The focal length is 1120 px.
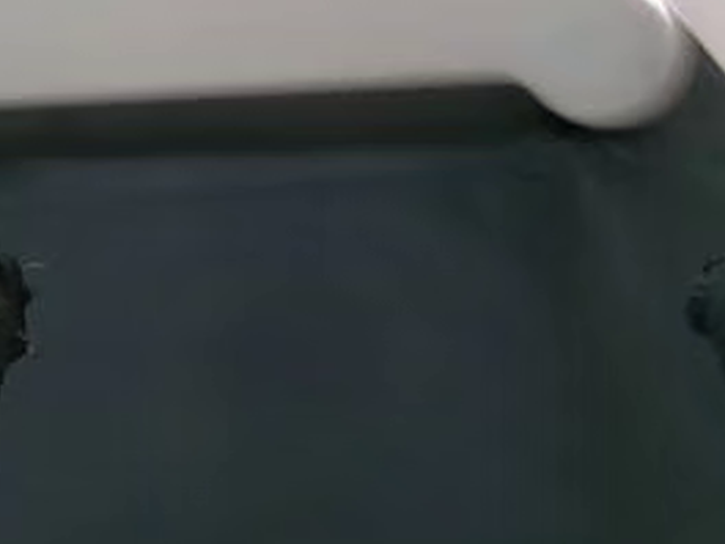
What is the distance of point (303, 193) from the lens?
1.159 feet

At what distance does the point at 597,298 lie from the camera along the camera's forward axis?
0.299 metres

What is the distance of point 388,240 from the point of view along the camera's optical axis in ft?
1.077

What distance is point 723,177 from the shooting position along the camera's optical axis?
33.6cm

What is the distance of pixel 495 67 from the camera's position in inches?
14.36

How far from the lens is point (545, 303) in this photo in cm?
29.9

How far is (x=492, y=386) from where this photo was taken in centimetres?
27.6

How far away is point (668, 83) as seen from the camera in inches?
14.27

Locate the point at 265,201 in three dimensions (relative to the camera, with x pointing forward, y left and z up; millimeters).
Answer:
(351, 30, 22)

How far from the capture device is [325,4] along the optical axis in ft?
1.175
